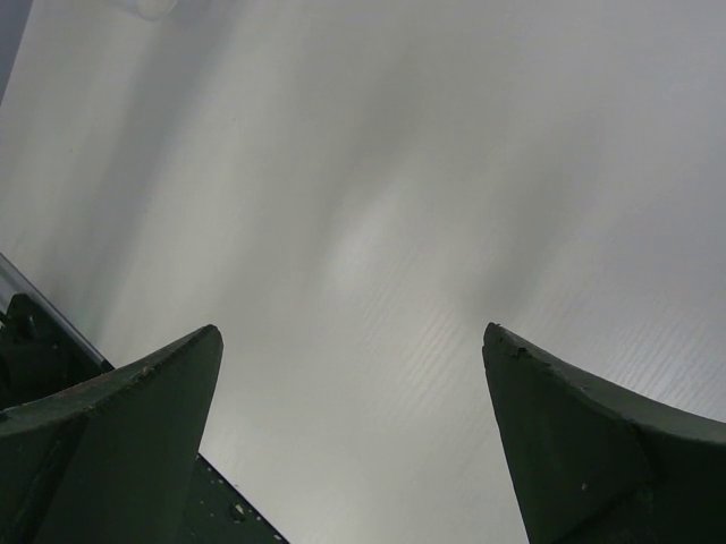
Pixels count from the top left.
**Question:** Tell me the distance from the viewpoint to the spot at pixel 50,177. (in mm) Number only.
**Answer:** 489

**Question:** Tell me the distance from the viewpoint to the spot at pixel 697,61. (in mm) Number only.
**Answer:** 253

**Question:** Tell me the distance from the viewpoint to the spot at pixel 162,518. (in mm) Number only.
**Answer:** 104

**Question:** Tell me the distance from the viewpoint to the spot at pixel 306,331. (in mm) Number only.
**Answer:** 361

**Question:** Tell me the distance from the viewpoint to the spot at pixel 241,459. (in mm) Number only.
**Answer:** 391

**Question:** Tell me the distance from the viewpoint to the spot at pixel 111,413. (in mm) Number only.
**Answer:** 82

